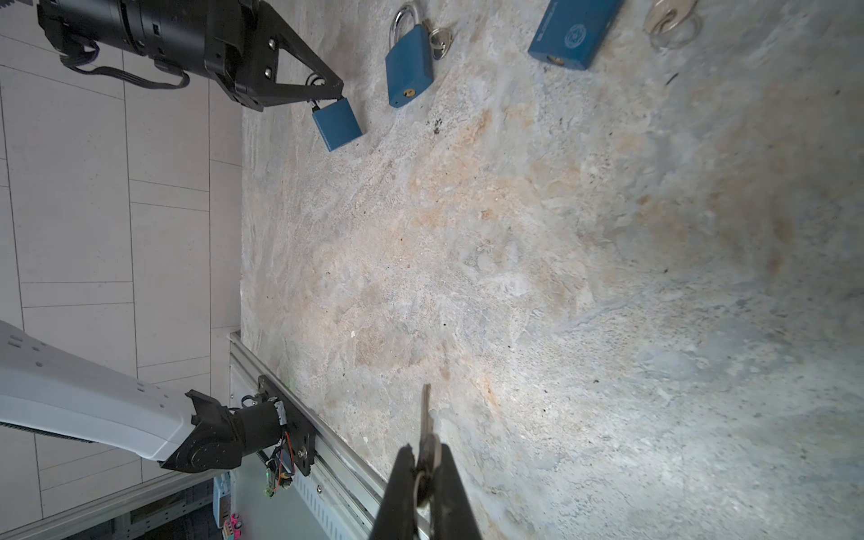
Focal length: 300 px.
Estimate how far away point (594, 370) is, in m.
0.175
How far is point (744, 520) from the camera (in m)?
0.134
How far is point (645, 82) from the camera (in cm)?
15.3
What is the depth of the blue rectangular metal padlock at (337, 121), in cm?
29.2
